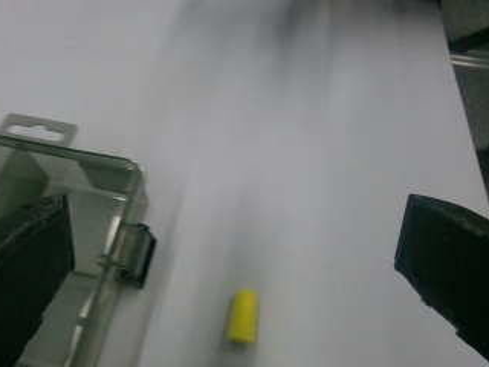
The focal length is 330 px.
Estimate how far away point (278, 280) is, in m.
0.177
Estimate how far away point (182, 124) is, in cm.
22.6
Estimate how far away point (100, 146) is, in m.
0.218
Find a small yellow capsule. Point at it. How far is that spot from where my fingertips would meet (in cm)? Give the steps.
Where the fingertips would meet: at (233, 205), depth ≈ 11.4 cm
Small yellow capsule: at (243, 317), depth ≈ 15.7 cm
Forward = object depth - fingertip depth = 15.7 - 11.4 = 4.3 cm
Right of the fingertips ≈ 0.9 cm
Down from the fingertips ≈ 5.6 cm
Total distance = √(forward² + right² + down²) = √(4.3² + 0.9² + 5.6²) = 7.1 cm
